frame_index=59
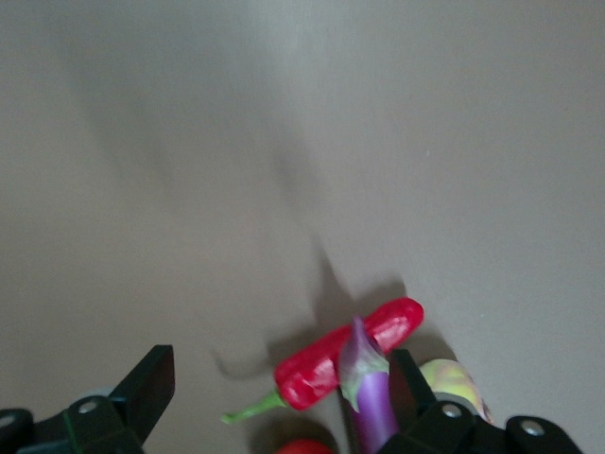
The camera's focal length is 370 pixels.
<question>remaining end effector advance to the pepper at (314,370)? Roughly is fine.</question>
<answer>The fingertips would draw level with the pepper at (314,370) after a forward move of 11 centimeters.</answer>
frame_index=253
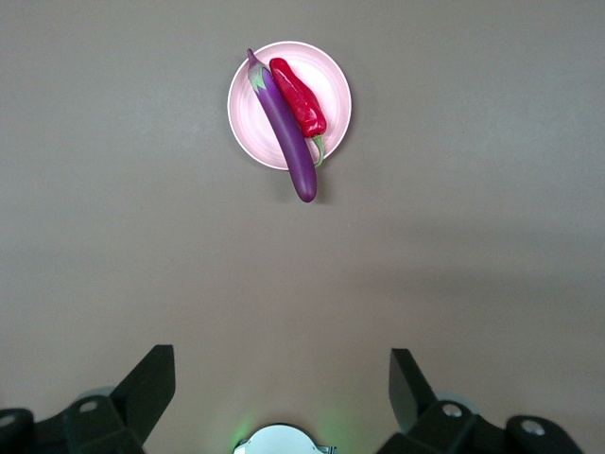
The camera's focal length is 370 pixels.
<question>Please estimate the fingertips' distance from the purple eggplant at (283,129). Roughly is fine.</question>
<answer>The purple eggplant at (283,129) sits 45 centimeters from the gripper's fingertips.</answer>
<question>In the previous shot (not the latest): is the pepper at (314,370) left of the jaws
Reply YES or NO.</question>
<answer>NO</answer>
